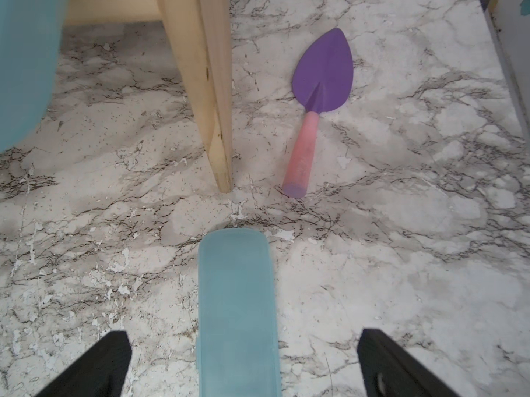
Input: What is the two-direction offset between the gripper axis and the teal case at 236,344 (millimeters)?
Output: 2 millimeters to the left / 129 millimeters down
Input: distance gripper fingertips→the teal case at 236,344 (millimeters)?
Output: 160 millimeters
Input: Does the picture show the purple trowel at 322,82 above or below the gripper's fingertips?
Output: above
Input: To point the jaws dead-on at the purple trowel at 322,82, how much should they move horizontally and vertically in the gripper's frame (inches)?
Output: 4.1 inches to the right / 3.1 inches up
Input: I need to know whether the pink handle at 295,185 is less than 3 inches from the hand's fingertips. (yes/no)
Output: no
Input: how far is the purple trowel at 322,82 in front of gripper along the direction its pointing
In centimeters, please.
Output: 28.0 centimeters
